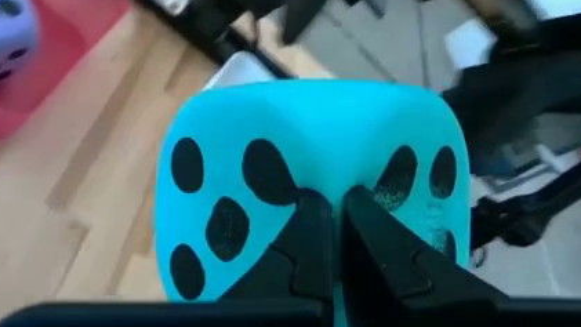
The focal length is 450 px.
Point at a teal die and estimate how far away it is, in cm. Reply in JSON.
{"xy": [265, 140], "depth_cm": 11.6}
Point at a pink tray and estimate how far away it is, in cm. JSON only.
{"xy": [82, 2], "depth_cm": 47.2}
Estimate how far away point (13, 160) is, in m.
0.36
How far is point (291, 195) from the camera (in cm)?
11.2
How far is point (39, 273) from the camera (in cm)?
33.5
